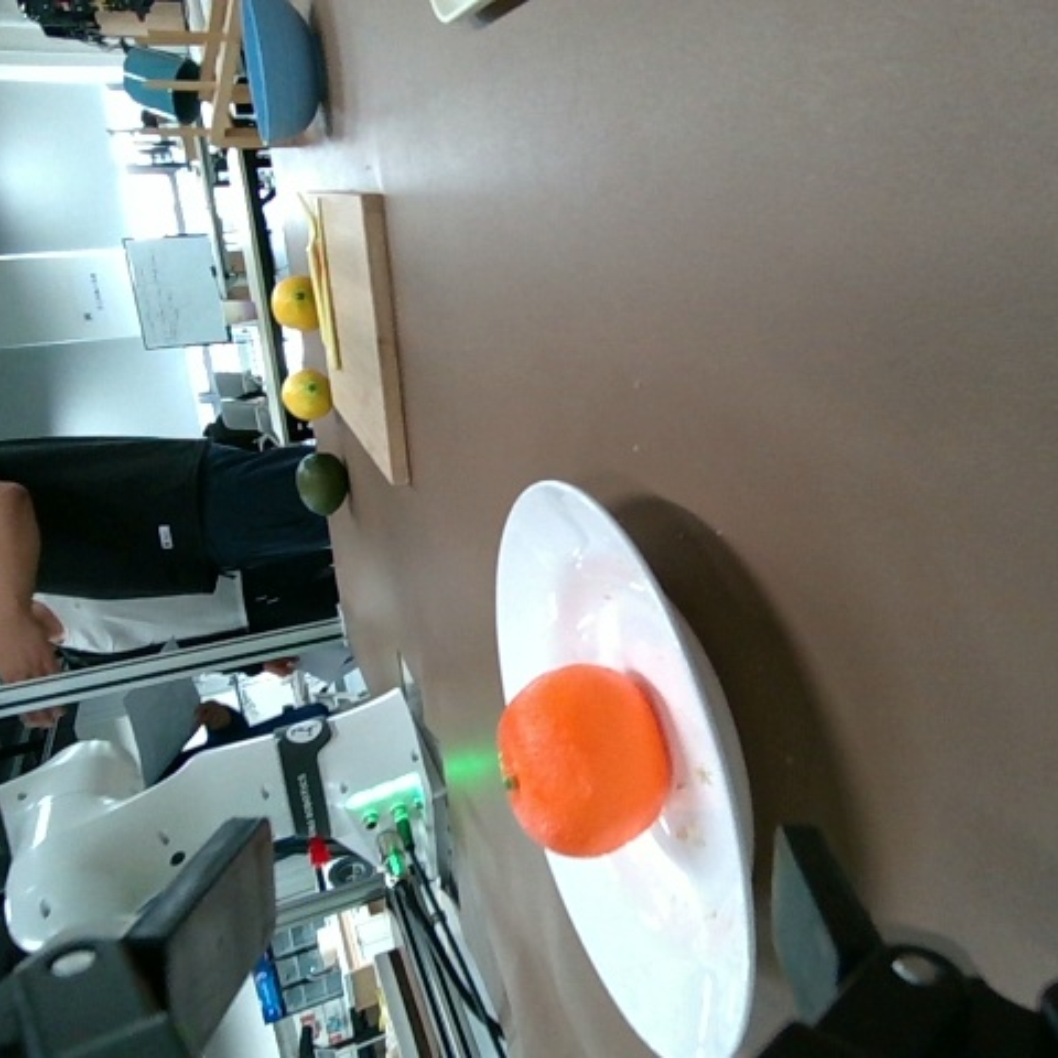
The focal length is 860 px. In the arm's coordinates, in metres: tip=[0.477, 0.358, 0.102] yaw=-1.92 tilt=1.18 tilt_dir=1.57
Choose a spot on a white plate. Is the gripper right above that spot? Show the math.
White plate: pixel (662, 909)
Going straight down, the gripper lands at: (936, 706)
Offset right in the picture ≈ -0.098 m
Offset up in the picture ≈ -0.162 m
Picture right, in the arm's axes = (cos(yaw), sin(yaw)) = (cos(-1.92), sin(-1.92)) = (-0.342, -0.940)
Picture up, in the arm's axes = (-sin(yaw), cos(yaw)) = (0.940, -0.342)
Move = offset right × picture right + offset up × picture up = -0.098 × (-0.342, -0.940) + (-0.162) × (0.940, -0.342) = (-0.119, 0.148) m
Goal = tip + move = (0.477, 0.358) + (-0.119, 0.148) = (0.358, 0.506) m
Distance to move = √((-0.119)² + 0.148²) = 0.190 m
Lined up (within 0.02 m)? 0.190 ≥ 0.02, so no
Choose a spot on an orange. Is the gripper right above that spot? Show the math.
Orange: pixel (585, 759)
Going straight down, the gripper lands at: (936, 706)
Offset right in the picture ≈ -0.112 m
Offset up in the picture ≈ -0.086 m
Picture right, in the arm's axes = (cos(yaw), sin(yaw)) = (cos(-1.92), sin(-1.92)) = (-0.342, -0.940)
Picture up, in the arm's axes = (-sin(yaw), cos(yaw)) = (0.940, -0.342)
Move = offset right × picture right + offset up × picture up = -0.112 × (-0.342, -0.940) + (-0.086) × (0.940, -0.342) = (-0.043, 0.135) m
Goal = tip + move = (0.477, 0.358) + (-0.043, 0.135) = (0.434, 0.493) m
Distance to move = √((-0.043)² + 0.135²) = 0.142 m
Lined up (within 0.02 m)? 0.142 ≥ 0.02, so no
